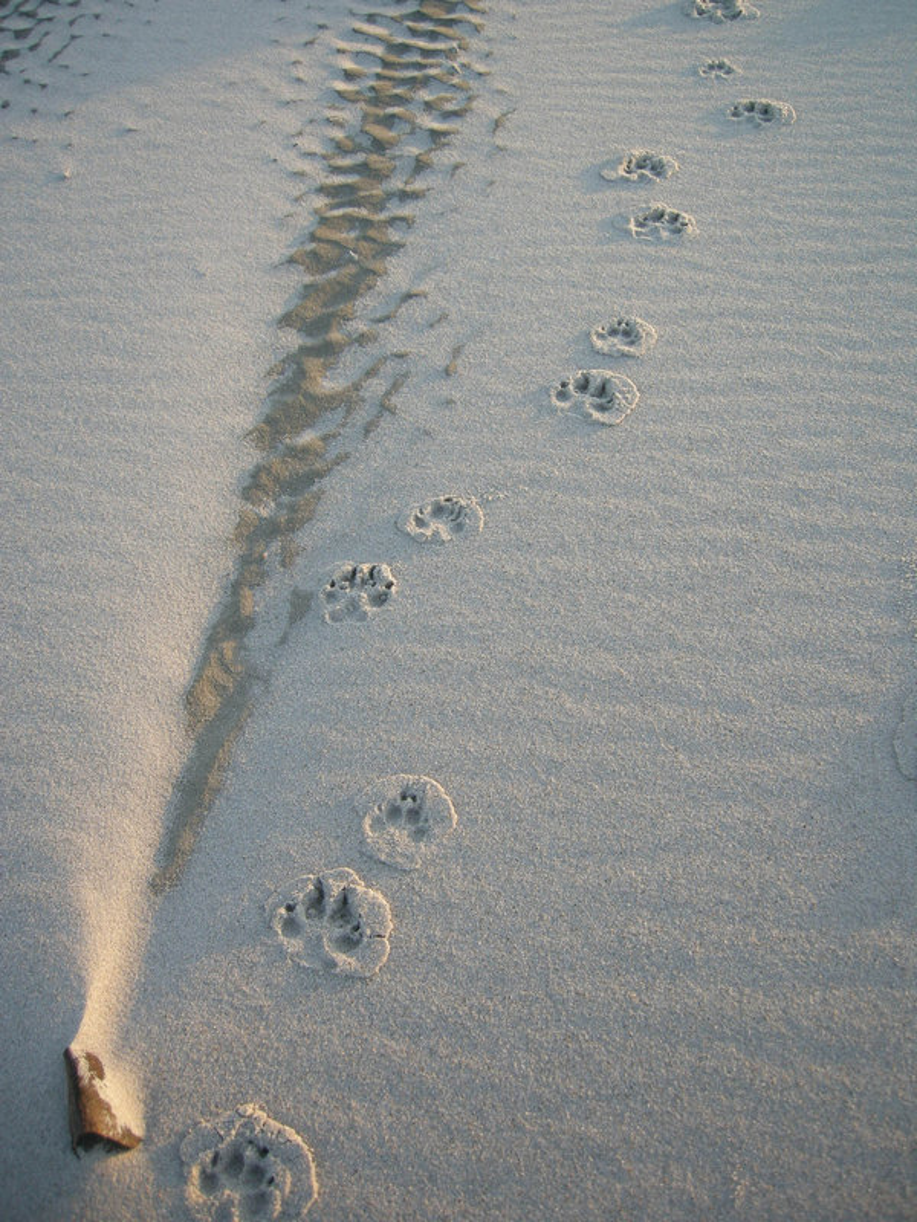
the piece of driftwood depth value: 66.2 cm
